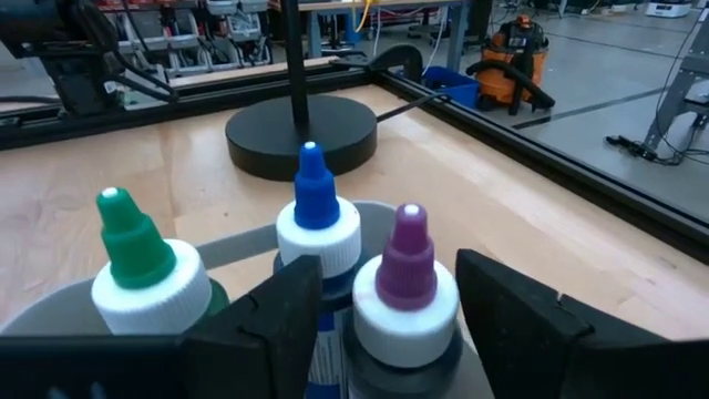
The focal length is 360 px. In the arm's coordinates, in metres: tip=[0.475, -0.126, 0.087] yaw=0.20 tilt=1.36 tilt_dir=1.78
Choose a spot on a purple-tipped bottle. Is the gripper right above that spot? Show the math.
Purple-tipped bottle: pixel (407, 290)
Where the gripper would land: below the picture
Error right in the picture: about 0.002 m
Error up in the picture: about -0.022 m (measured parallel to the ground, though from here the point appears above the landing spot)
Picture right, in the arm's axes = (cos(yaw), sin(yaw)) = (cos(0.20), sin(0.20)) = (0.980, 0.199)
Picture up, in the arm's axes = (-sin(yaw), cos(yaw)) = (-0.199, 0.980)
Move = error right * picture right + error up * picture up = 0.002 * (0.980, 0.199) + (-0.022) * (-0.199, 0.980) = (0.006, -0.021) m
Goal = tip + move = (0.475, -0.126) + (0.006, -0.021) = (0.481, -0.147) m
Distance to move = sqrt(0.006^2 + (-0.021)^2) = 0.022 m
Lined up (within 0.02 m)? 0.022 >= 0.02, so no
